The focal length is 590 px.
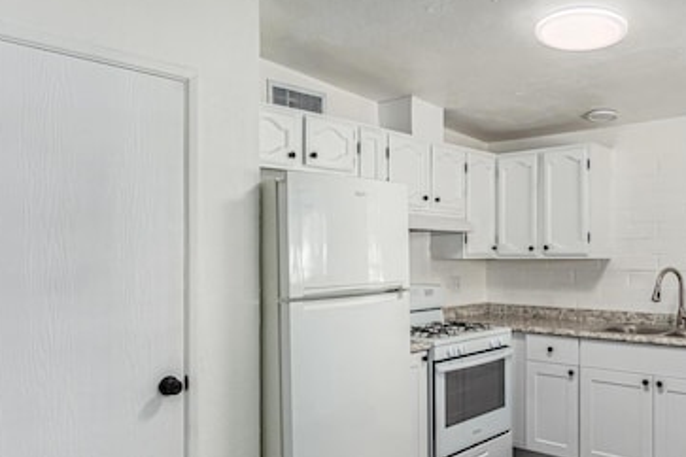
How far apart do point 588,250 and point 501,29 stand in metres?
1.87

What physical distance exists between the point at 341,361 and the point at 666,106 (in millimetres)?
2629

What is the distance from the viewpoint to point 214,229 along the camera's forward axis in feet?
7.61

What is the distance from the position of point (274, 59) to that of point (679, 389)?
2790 millimetres

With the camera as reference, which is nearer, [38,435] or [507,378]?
[38,435]

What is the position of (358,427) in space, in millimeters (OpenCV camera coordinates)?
(72, 873, 2532)

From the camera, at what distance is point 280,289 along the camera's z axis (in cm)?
240

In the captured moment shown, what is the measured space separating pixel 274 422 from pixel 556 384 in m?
1.97

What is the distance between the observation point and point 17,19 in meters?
1.93

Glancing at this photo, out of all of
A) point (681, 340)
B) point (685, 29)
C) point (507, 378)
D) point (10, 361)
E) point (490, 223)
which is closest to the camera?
point (10, 361)

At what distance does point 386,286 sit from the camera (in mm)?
2698

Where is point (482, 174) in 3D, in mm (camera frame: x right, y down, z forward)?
(1006, -383, 4110)

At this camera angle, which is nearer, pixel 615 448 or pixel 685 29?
pixel 685 29

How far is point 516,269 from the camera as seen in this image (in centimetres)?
451

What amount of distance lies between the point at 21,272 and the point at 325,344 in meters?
1.08

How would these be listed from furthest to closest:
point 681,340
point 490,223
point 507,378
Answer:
point 490,223
point 507,378
point 681,340

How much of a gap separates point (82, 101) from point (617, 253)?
134 inches

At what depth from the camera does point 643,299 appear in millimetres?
3779

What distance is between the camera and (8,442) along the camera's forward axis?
6.06ft

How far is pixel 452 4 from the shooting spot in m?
2.36

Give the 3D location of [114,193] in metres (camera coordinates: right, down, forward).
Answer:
(-0.73, -0.11, 2.09)

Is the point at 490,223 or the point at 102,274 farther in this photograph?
the point at 490,223

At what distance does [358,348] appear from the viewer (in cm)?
255
